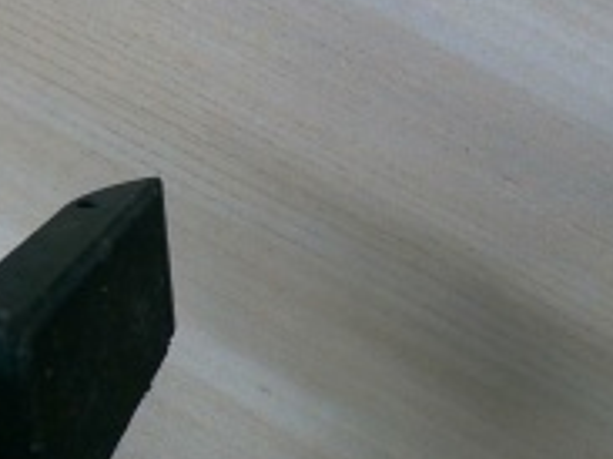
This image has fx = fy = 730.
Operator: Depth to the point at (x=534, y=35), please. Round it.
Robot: 14 centimetres.
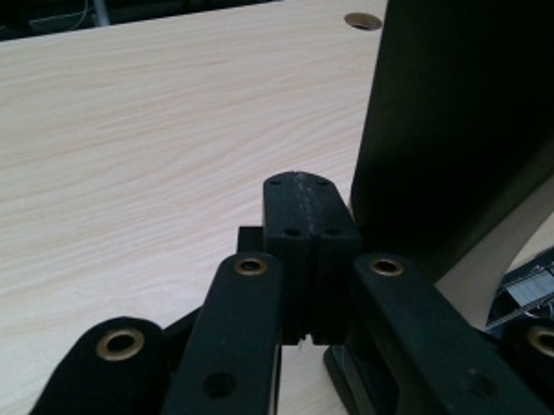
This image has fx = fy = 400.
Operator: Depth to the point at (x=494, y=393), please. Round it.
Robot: 5 centimetres.
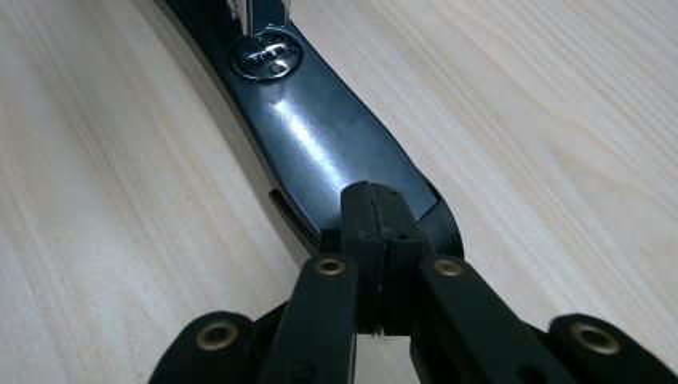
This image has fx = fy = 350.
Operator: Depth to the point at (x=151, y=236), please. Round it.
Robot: 12 centimetres.
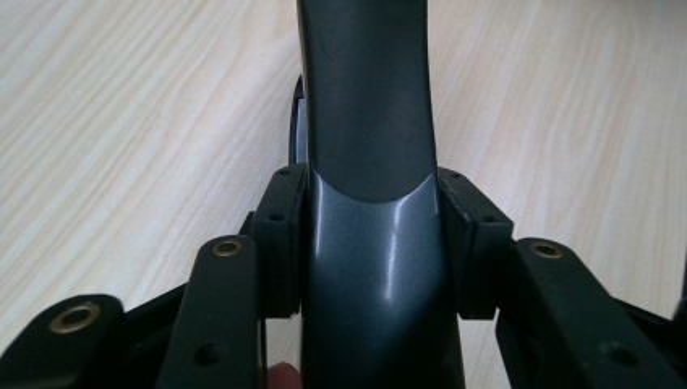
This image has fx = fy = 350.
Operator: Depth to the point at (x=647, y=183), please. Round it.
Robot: 19 centimetres.
